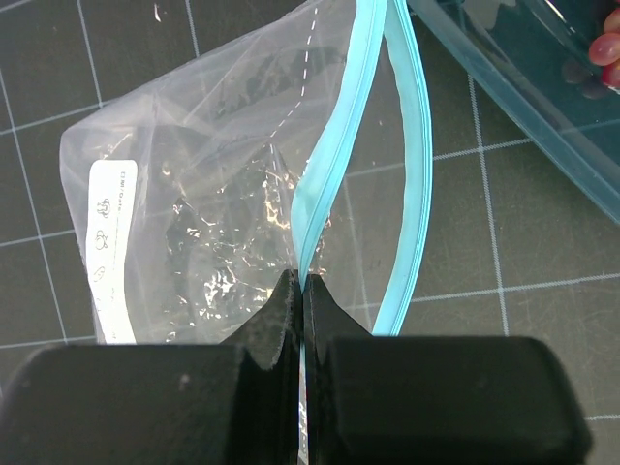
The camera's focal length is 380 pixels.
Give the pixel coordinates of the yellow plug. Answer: Not found
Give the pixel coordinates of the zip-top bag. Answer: (194, 194)
